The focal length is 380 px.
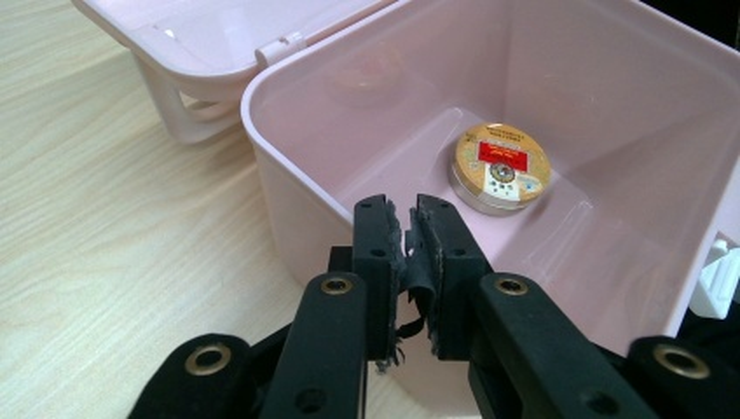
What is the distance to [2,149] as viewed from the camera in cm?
25.1

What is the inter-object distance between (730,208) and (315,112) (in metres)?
0.17

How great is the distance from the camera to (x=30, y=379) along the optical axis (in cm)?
19.0

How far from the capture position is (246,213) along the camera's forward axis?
25.2cm

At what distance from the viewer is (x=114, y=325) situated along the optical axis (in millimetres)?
207

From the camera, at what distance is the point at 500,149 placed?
27.5 cm

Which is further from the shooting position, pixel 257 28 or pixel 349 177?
pixel 349 177

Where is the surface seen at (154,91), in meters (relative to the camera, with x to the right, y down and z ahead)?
(-0.117, -0.064, 0.205)

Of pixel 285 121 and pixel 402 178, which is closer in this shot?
pixel 285 121

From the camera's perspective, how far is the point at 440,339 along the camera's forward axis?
0.08m

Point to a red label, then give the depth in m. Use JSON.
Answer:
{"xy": [501, 156], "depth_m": 0.272}

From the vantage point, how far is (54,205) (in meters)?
0.24

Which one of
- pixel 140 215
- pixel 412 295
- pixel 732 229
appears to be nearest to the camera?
pixel 412 295

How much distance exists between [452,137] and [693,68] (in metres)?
0.15

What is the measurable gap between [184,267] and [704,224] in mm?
256

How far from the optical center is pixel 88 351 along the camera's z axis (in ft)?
0.65

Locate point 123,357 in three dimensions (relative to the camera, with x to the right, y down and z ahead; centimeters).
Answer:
(-13.2, 7.8, 20.0)

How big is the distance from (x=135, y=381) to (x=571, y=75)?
0.32 m
